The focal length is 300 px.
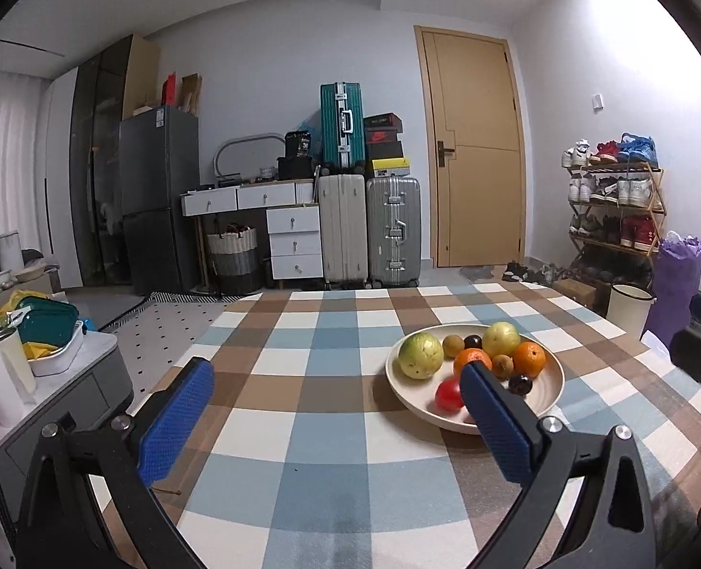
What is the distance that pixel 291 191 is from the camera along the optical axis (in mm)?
1810

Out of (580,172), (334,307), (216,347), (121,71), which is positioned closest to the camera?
(216,347)

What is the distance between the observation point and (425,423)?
241mm

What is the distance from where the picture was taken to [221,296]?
190.9 cm

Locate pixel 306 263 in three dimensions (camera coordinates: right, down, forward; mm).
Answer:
(-289, -140, 1942)

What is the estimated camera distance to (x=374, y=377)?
320mm

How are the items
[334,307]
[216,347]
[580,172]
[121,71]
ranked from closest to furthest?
[216,347], [334,307], [580,172], [121,71]

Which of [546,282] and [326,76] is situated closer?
[546,282]

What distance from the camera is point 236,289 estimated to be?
194.9 cm

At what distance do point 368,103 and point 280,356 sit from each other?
7.465 feet

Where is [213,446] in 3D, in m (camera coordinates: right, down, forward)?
(-0.117, 0.142, 0.208)

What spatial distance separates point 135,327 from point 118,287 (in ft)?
3.678

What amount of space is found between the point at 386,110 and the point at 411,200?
89.2 cm

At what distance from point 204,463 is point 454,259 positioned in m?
2.509

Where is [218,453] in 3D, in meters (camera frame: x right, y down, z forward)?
(-0.109, 0.144, 0.201)

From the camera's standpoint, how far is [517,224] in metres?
2.350

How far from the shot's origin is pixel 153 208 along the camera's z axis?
1748mm

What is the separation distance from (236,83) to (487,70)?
2209mm

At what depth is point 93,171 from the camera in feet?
5.598

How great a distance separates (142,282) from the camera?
6.290 feet

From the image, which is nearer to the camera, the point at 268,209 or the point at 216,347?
the point at 216,347

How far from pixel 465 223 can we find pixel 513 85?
1.450 metres

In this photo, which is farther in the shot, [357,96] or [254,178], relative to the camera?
[254,178]
